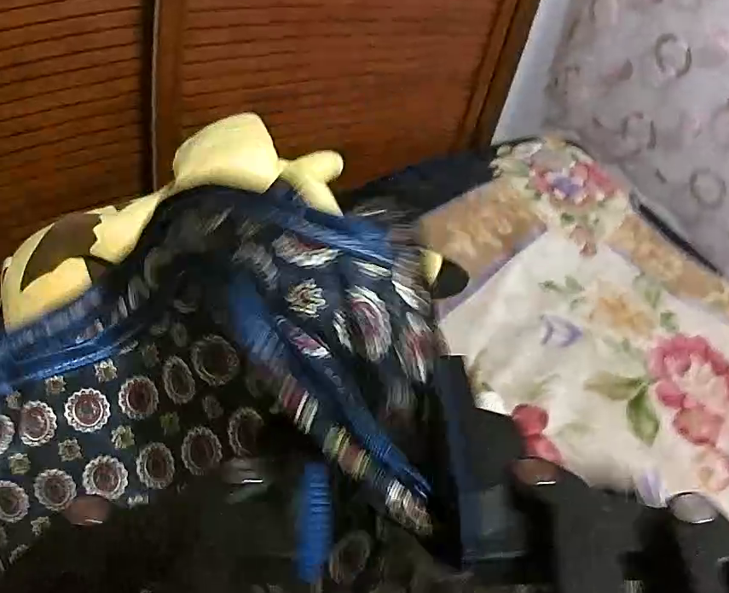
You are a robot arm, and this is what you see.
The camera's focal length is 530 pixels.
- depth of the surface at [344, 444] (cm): 8.6
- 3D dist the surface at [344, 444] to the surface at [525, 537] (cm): 3.3
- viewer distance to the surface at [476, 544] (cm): 6.8
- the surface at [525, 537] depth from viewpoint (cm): 6.9
